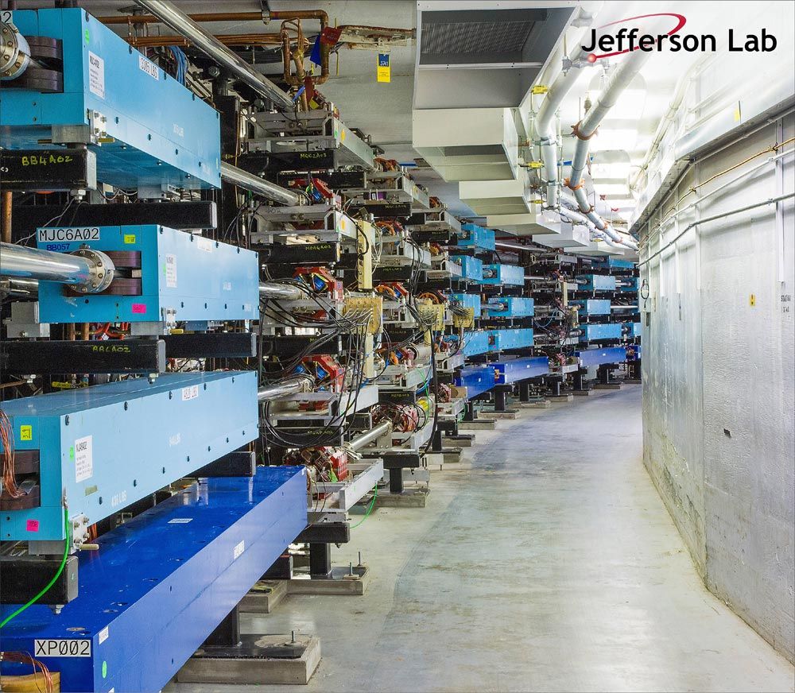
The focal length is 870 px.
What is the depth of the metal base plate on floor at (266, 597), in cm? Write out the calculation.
Endpoints: (243, 597), (286, 597)
Actual size: about 23.0 cm
Size in pixels = 286 - 243 = 43 px
Distance = focal length * actual size / size in pixels = 870 * 23.0 / 43 = 465.3 cm
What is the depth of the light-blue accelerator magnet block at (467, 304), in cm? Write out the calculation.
Endpoints: (449, 295), (480, 315)
Actual size: about 43.7 cm
Size in pixels = sqrt((480 - 449)^2 + (315 - 295)^2) = 37 px
Distance = focal length * actual size / size in pixels = 870 * 43.7 / 37 = 1027.5 cm
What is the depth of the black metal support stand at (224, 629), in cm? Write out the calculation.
Endpoints: (238, 606), (203, 646)
Actual size: about 23.5 cm
Size in pixels = sqrt((238 - 203)^2 + (646 - 606)^2) = 53 px
Distance = focal length * actual size / size in pixels = 870 * 23.5 / 53 = 385.8 cm
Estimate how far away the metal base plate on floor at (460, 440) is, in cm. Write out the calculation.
Endpoints: (446, 440), (475, 440)
Actual size: about 34.6 cm
Size in pixels = 475 - 446 = 29 px
Distance = focal length * actual size / size in pixels = 870 * 34.6 / 29 = 1038.0 cm
